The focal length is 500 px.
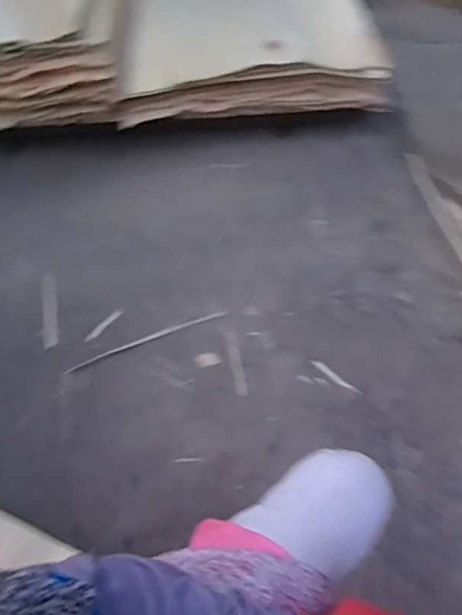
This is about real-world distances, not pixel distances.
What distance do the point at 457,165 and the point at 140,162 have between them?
1.082 metres

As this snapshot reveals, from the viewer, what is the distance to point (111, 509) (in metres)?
1.055

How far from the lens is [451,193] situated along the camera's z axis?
5.286 feet

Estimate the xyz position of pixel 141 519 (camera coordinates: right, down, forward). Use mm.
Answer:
(-188, 445, 1043)

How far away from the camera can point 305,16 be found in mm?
1977

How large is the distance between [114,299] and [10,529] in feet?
2.648

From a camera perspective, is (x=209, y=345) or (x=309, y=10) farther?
(x=309, y=10)

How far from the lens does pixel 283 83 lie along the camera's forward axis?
166.8 cm

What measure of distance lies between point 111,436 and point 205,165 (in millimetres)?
981

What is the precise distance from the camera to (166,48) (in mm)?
1905

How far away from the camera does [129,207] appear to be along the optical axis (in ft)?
5.400

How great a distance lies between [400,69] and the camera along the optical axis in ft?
7.015

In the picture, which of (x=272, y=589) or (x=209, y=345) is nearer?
(x=272, y=589)

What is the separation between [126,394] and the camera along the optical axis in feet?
3.910

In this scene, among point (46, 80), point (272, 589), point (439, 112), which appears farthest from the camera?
point (439, 112)

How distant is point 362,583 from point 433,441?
33.3 cm

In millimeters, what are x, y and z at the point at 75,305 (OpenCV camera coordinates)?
(-426, -4, 1371)

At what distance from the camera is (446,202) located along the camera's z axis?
1587 mm

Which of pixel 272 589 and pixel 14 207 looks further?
pixel 14 207

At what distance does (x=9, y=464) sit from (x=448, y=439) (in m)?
0.971

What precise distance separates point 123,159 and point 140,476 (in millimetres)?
1111

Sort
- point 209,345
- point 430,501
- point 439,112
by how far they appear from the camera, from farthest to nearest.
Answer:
point 439,112 → point 209,345 → point 430,501

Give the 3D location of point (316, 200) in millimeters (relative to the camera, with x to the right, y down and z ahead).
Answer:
(276, -347, 1621)
